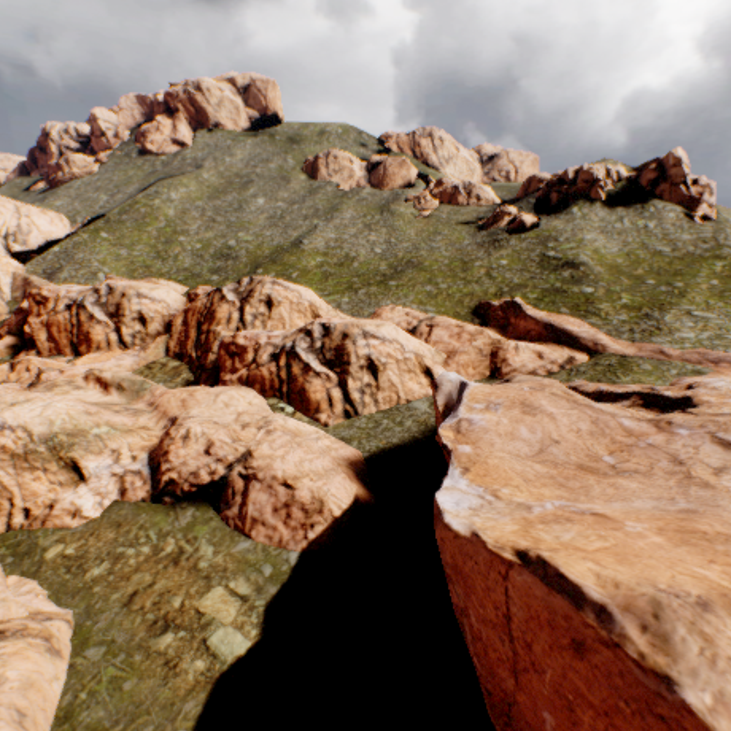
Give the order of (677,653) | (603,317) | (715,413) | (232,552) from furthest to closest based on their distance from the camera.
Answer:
(603,317) > (232,552) > (715,413) > (677,653)

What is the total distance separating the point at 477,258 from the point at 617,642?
213 ft

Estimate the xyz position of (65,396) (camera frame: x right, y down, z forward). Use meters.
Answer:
(-24.51, 2.75, 42.57)

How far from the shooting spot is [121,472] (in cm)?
3225

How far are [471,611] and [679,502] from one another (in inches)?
318

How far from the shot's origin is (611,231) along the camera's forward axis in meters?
69.6

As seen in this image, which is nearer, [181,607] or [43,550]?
[181,607]

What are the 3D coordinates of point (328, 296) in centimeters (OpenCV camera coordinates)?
(-451, -832, 6508)

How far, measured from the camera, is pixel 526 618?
36.8 feet

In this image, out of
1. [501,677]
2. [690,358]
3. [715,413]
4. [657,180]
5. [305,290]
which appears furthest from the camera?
[657,180]

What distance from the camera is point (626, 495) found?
56.6 ft

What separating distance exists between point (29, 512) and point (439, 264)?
54.6 meters

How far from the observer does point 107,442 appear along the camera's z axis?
33335mm

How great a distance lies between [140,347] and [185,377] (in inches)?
329

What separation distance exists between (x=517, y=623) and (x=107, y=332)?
55.4 m

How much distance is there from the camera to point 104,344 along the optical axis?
183 ft

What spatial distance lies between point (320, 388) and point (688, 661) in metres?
32.0

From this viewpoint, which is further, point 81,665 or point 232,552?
point 232,552

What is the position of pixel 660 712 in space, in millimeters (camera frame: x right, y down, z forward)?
(5105, 5997, 8023)

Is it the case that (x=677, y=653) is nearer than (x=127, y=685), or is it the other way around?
(x=677, y=653)

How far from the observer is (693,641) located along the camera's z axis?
8689mm

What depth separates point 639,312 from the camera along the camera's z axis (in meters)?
47.8

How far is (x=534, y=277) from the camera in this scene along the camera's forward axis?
6065 cm
